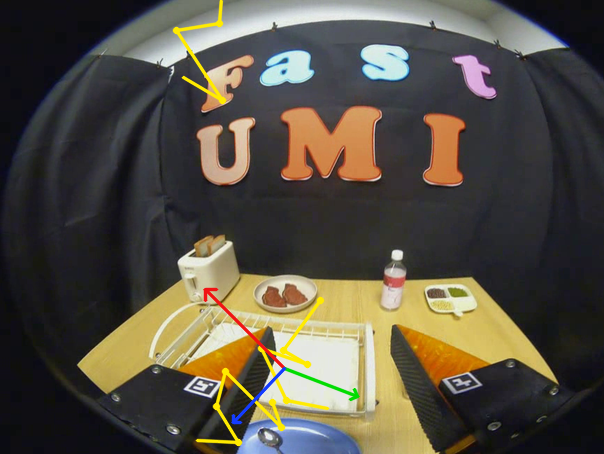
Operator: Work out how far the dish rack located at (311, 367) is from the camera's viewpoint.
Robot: 365 mm.
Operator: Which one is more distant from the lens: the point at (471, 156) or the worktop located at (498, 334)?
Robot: The point at (471, 156).
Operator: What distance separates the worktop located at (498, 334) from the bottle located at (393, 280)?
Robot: 334 mm.
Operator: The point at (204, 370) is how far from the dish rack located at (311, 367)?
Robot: 370 mm.
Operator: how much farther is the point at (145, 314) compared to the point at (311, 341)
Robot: 84 mm.
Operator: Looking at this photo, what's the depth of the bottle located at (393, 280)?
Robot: 509 mm.
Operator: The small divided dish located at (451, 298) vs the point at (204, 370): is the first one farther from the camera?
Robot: Yes.
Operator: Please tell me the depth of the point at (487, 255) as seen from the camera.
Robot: 641 mm.
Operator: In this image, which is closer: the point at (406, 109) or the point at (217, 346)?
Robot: The point at (217, 346).
